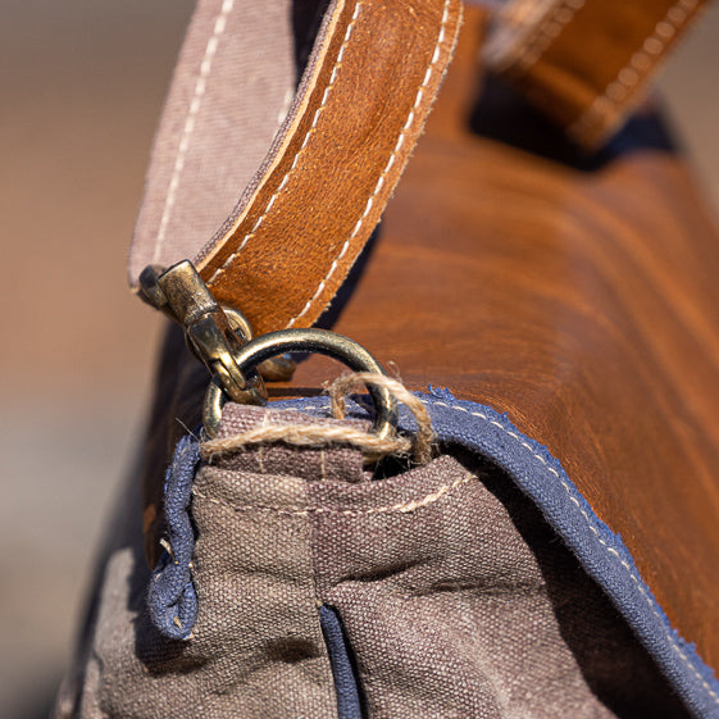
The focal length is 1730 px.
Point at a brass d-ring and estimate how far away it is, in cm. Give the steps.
Location: (305, 345)
Endpoints: (210, 383), (382, 373)
Apparent span = sqrt((382 - 210)^2 + (383 - 373)^2) = 172 px
Real span: about 3.4 cm
Depth = focal length * real span / apparent span = 1730 * 3.4 / 172 = 34.2 cm
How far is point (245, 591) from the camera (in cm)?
34.2
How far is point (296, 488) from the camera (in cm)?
33.0
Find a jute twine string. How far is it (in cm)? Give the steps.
Location: (338, 429)
Endpoints: (203, 442), (428, 417)
Apparent span = sqrt((428 - 203)^2 + (442 - 417)^2) = 226 px
Real span: about 4.3 cm
Depth = focal length * real span / apparent span = 1730 * 4.3 / 226 = 32.9 cm
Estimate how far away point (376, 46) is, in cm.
35.7
